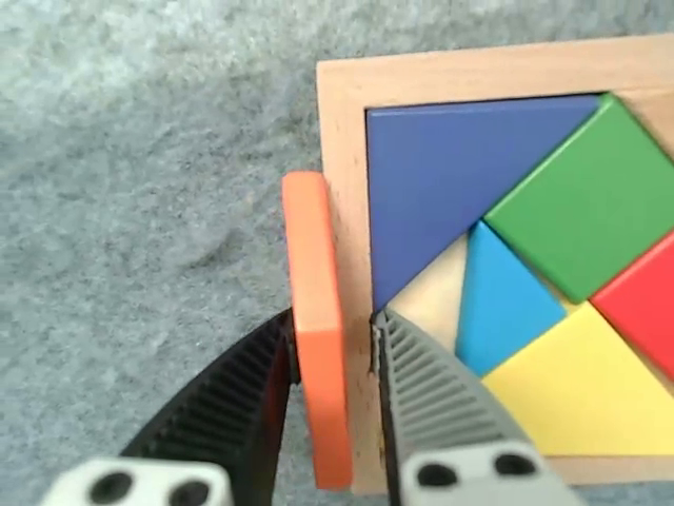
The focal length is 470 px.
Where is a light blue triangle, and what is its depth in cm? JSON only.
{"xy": [506, 300], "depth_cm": 11.4}
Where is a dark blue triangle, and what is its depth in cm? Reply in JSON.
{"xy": [442, 170], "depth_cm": 10.6}
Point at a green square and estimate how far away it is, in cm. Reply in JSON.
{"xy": [579, 201], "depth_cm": 10.5}
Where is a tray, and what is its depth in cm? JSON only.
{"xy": [342, 127], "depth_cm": 10.4}
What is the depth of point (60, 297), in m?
0.13
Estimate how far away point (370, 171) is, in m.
0.11
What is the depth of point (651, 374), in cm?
11.9
